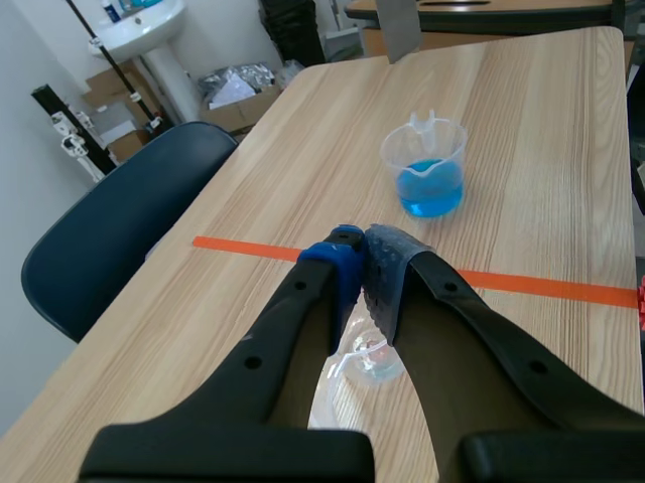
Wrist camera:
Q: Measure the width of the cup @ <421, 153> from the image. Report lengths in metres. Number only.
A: 0.089
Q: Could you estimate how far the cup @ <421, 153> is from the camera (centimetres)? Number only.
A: 49.0
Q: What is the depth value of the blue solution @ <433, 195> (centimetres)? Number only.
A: 43.6
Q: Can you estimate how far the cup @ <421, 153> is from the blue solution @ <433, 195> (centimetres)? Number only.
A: 8.1
